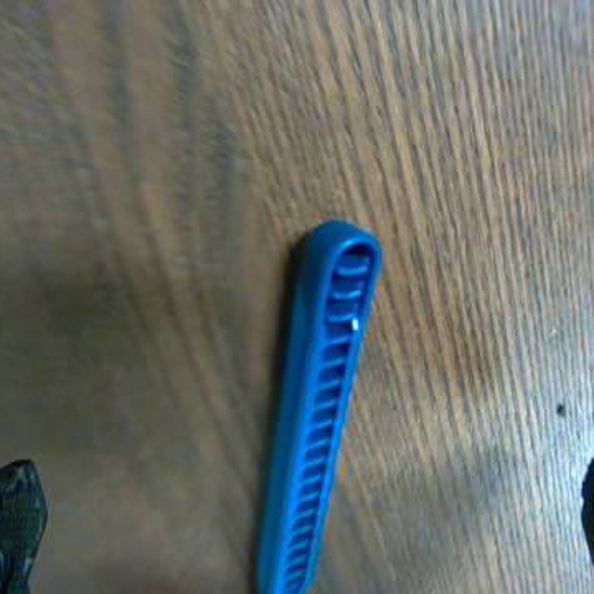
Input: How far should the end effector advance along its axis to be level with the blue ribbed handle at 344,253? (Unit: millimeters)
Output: Looks like 12 millimeters.
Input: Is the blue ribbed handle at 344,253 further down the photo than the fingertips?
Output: No.
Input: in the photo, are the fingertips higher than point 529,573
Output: Yes.
